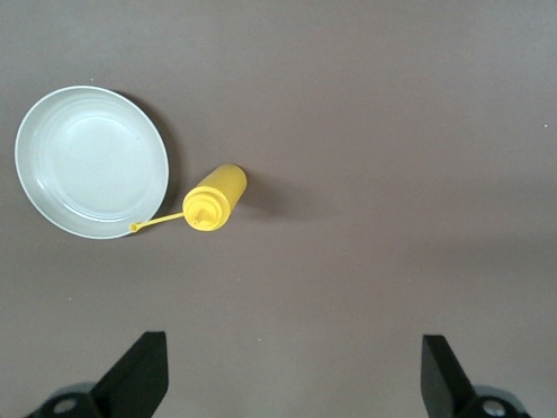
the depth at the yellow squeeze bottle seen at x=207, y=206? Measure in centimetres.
About 43 centimeters.
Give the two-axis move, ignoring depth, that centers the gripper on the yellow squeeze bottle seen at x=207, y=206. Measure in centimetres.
Approximately 10 centimeters left and 1 centimeter up.
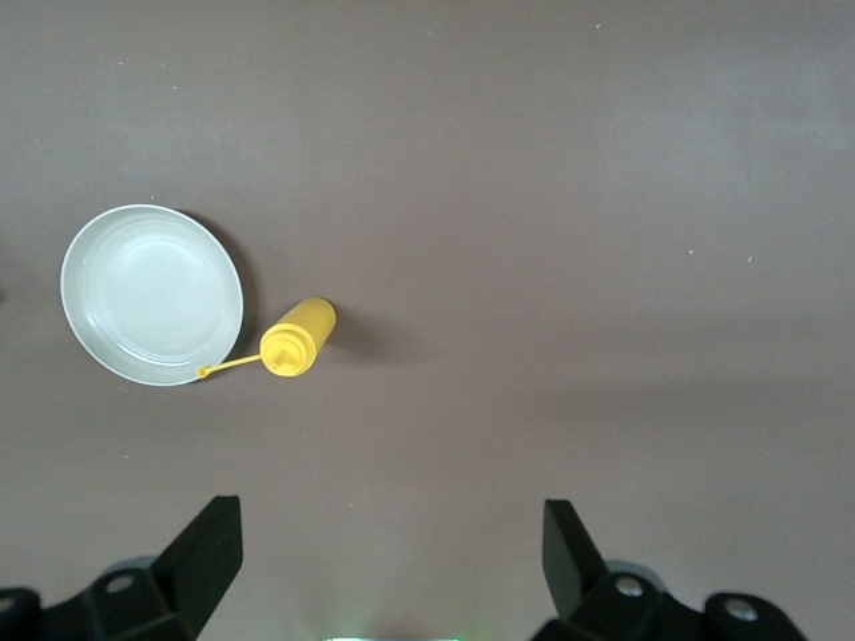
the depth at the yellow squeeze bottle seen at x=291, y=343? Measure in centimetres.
About 43 centimeters.
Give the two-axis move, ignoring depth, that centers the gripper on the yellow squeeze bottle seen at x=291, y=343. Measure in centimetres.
Approximately 10 centimeters left and 1 centimeter up.
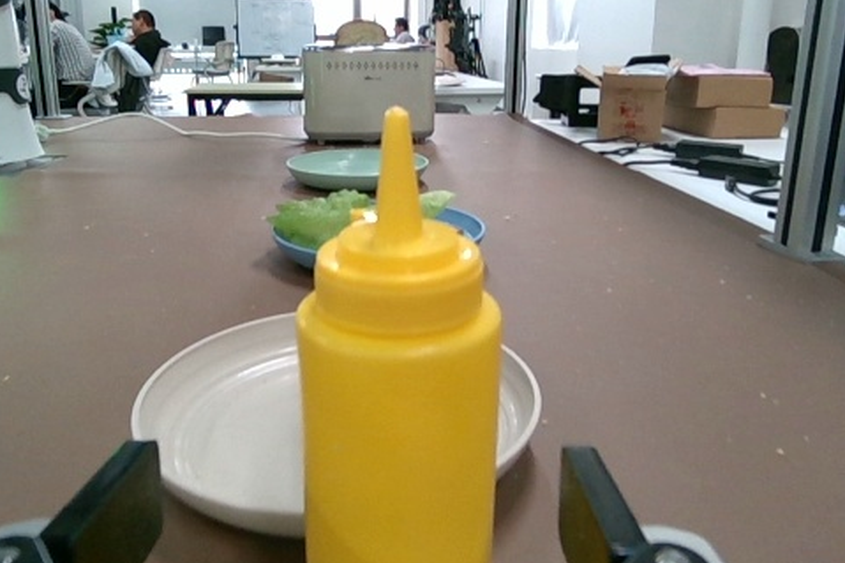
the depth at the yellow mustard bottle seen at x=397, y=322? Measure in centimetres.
About 14 centimeters.
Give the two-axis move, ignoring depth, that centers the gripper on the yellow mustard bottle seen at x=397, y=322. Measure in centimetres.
Approximately 1 centimeter right and 4 centimeters up.
